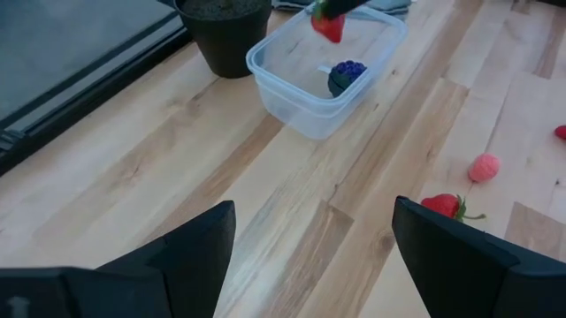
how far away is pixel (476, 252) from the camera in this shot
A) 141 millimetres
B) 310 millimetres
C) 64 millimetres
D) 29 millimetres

C)

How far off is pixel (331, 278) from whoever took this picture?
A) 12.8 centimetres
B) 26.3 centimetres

B)

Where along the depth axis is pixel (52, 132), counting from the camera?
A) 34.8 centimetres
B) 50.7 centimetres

A)

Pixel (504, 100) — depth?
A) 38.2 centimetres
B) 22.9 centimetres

A)

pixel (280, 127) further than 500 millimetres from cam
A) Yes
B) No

B)

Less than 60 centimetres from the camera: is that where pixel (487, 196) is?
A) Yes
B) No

A)

